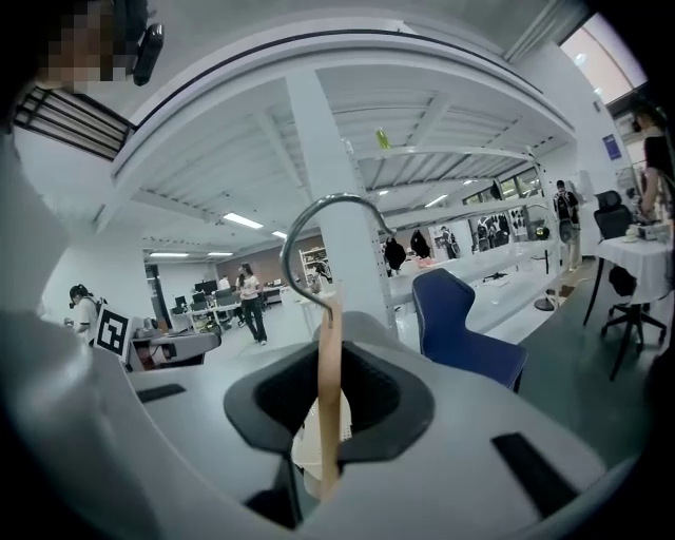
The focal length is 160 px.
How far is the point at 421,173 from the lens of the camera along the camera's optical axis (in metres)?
1.17

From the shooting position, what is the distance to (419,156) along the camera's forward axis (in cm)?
88.2

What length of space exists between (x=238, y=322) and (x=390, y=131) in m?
5.85

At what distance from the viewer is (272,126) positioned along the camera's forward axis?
1.18 meters

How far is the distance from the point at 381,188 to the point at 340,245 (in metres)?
0.97

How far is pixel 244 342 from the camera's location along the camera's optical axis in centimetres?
309.7

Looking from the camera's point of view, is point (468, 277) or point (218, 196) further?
point (218, 196)

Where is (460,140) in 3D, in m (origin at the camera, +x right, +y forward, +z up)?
(2.226, 2.008, 2.274)

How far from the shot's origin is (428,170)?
1121 millimetres

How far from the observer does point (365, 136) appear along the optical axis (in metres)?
1.85

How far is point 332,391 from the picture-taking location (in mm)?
87

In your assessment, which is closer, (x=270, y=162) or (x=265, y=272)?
(x=270, y=162)

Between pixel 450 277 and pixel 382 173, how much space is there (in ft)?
2.90

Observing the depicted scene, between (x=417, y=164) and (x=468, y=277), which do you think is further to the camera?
(x=417, y=164)

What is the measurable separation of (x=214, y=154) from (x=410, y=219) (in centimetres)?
225.8

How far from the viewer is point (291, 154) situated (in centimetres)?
193.2

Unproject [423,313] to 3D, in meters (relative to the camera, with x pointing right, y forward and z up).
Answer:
(0.373, 0.628, -0.207)

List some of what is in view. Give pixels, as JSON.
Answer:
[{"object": "metal hook", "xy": [314, 204]}]
